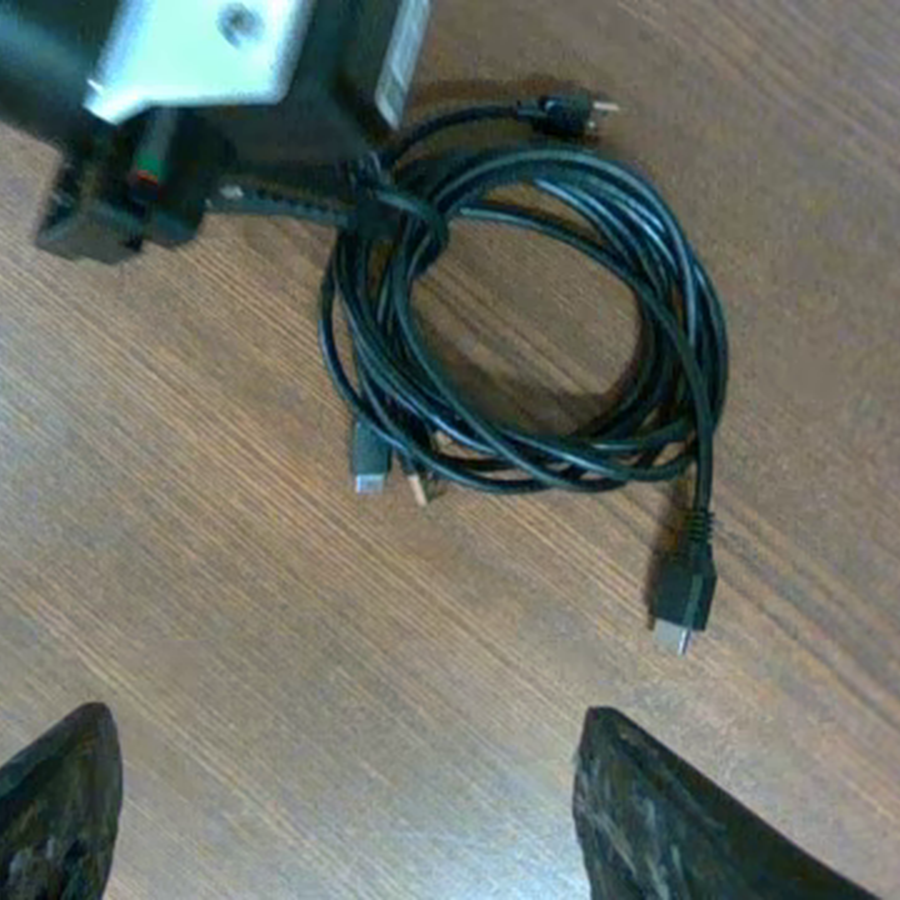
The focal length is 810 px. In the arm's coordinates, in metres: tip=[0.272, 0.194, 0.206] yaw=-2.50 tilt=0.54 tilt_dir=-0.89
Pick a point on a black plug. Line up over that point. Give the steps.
Black plug: at (566, 116)
Where the gripper would land: (367, 603)
Offset right in the image ≈ 0.077 m
Offset up in the image ≈ 0.191 m
Image right, in the arm's axes = (cos(yaw), sin(yaw)) = (cos(-2.50), sin(-2.50)) = (-0.801, -0.598)
Image up, in the arm's axes = (-sin(yaw), cos(yaw)) = (0.598, -0.801)
Move = offset right * image right + offset up * image up = 0.077 * (-0.801, -0.598) + 0.191 * (0.598, -0.801) = (0.053, -0.199) m
Target = tip + move = (0.272, 0.194) + (0.053, -0.199) = (0.325, -0.005) m
Length of the move = sqrt(0.053^2 + (-0.199)^2) = 0.206 m
Lined up to begin with (within 0.02 m)? 0.206 >= 0.02, so no
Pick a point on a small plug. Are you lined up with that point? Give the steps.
Small plug: at (688, 576)
Where the gripper would land: (367, 603)
Offset right in the image ≈ 0.118 m
Offset up in the image ≈ 0.011 m
Image right, in the arm's axes = (cos(yaw), sin(yaw)) = (cos(-2.50), sin(-2.50)) = (-0.801, -0.598)
Image up, in the arm's axes = (-sin(yaw), cos(yaw)) = (0.598, -0.801)
Move = offset right * image right + offset up * image up = 0.118 * (-0.801, -0.598) + 0.011 * (0.598, -0.801) = (-0.088, -0.079) m
Target = tip + move = (0.272, 0.194) + (-0.088, -0.079) = (0.184, 0.115) m
Length of the move = sqrt((-0.088)^2 + (-0.079)^2) = 0.118 m
Lined up (within 0.02 m)? 0.118 >= 0.02, so no
